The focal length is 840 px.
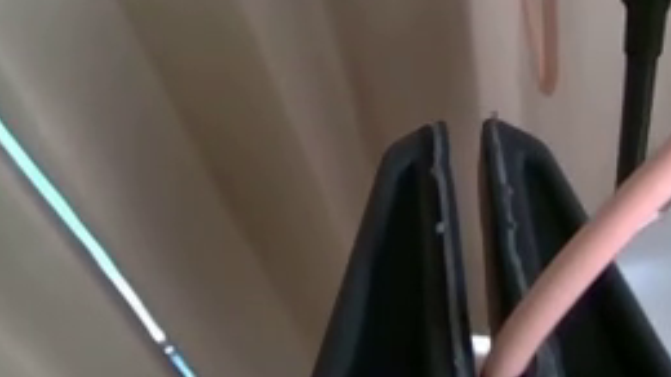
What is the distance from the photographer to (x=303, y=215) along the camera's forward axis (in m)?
0.831

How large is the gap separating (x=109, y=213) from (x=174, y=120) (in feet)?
0.308

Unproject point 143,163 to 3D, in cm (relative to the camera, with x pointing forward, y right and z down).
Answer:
(69.5, -15.4, -2.0)

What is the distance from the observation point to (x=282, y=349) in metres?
0.998

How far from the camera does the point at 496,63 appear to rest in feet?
2.664

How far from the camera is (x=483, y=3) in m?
0.752

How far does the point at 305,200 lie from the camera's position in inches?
31.93

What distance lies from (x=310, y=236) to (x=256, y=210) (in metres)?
0.068

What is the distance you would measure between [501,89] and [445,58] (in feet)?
0.300

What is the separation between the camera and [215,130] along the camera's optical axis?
73.1 centimetres

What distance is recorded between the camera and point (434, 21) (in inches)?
29.31

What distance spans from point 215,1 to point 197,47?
0.156 feet

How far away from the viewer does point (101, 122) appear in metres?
0.642

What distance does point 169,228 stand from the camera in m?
0.752

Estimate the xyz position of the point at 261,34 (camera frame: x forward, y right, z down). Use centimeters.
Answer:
(65.3, -5.5, -11.9)

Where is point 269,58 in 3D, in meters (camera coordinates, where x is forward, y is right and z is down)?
(0.670, -0.051, -0.103)

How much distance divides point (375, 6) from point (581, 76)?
0.286 metres
